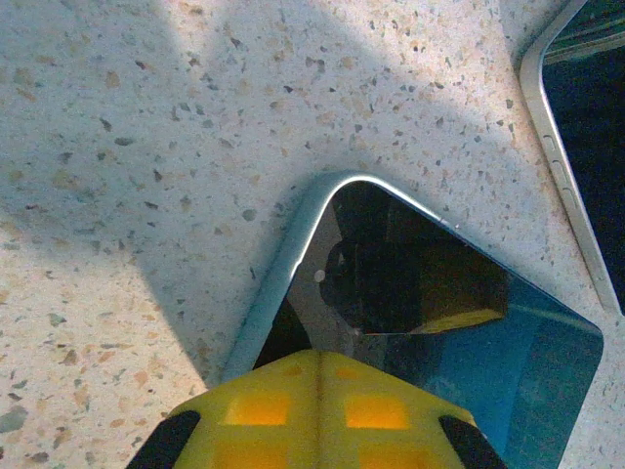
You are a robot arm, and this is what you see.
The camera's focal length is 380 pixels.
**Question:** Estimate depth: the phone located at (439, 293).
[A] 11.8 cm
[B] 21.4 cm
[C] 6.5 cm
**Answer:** A

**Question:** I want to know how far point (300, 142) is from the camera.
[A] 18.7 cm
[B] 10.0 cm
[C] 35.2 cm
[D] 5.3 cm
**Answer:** B

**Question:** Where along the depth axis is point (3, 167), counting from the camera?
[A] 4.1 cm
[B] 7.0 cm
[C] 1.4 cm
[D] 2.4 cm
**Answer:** B

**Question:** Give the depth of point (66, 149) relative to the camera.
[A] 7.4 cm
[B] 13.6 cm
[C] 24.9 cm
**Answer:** A

